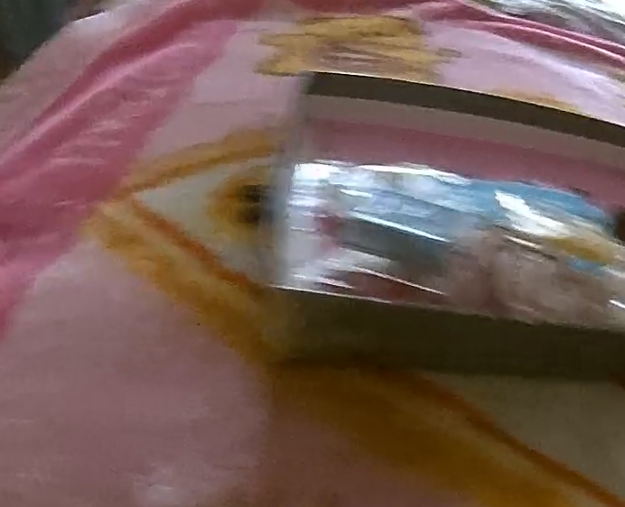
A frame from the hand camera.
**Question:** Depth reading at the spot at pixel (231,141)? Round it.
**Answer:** 0.37 m.

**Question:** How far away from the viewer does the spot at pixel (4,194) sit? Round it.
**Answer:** 0.32 m.

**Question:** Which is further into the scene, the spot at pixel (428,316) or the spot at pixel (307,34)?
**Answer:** The spot at pixel (307,34).

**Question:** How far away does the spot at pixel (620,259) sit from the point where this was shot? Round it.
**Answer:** 0.25 m.

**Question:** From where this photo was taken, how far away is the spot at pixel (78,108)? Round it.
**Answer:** 0.41 m.

